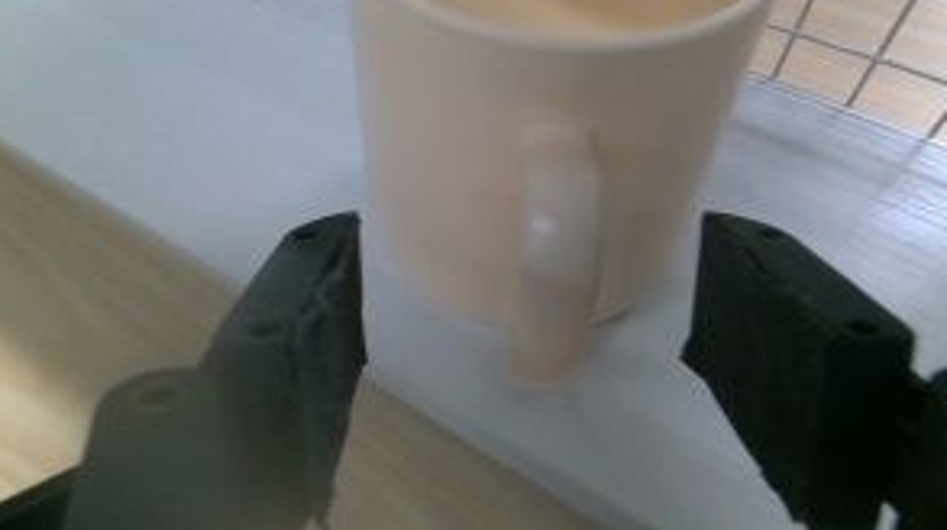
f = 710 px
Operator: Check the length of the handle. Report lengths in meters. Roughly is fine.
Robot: approx. 0.05 m
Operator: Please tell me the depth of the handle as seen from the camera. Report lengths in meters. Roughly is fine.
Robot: approx. 0.11 m
